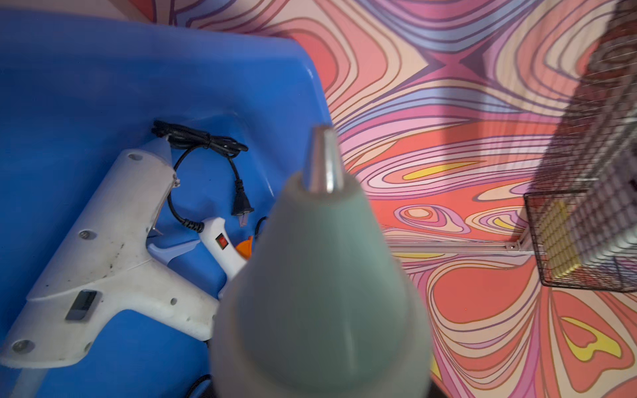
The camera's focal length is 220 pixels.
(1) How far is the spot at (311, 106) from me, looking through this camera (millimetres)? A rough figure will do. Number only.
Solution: 281
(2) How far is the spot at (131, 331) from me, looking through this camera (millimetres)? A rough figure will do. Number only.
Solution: 192
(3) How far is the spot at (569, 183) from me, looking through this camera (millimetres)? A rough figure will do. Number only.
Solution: 365
